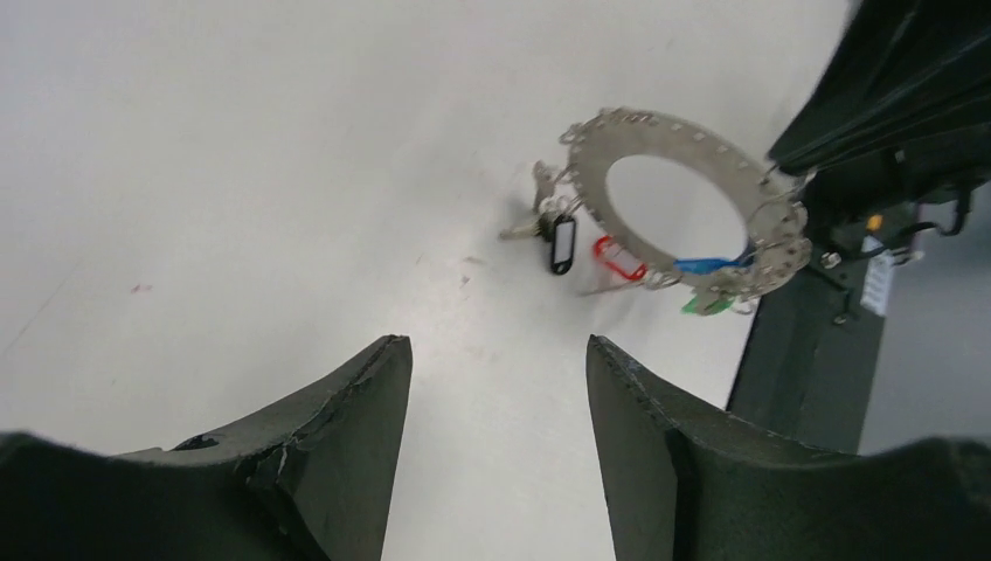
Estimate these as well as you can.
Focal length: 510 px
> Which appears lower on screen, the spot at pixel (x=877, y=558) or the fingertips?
the spot at pixel (x=877, y=558)
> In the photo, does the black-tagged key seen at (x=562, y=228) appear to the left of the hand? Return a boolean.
false
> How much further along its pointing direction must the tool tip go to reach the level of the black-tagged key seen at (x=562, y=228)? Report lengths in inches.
about 7.5 inches
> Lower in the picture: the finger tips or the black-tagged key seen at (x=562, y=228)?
the finger tips
